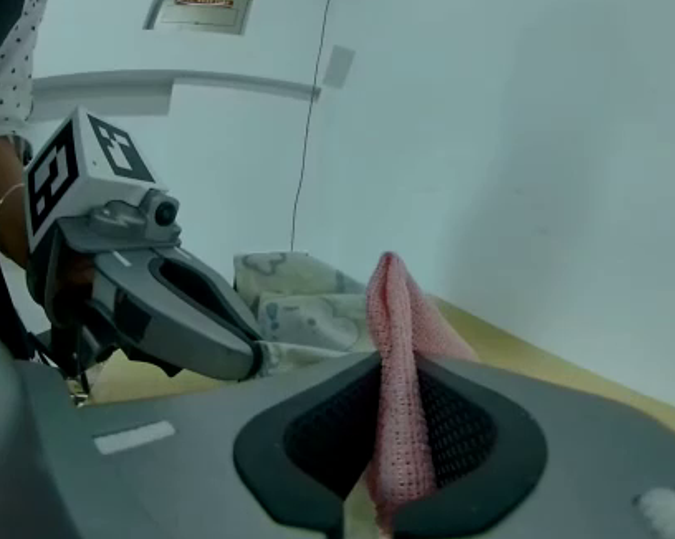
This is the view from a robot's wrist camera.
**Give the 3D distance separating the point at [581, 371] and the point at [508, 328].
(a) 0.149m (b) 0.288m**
a

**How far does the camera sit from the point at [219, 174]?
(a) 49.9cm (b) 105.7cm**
b

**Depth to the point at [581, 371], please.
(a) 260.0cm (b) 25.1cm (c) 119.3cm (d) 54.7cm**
b

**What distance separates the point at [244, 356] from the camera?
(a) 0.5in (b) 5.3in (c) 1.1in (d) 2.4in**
b

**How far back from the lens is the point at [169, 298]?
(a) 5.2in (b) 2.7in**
a

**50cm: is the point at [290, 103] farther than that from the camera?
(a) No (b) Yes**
b

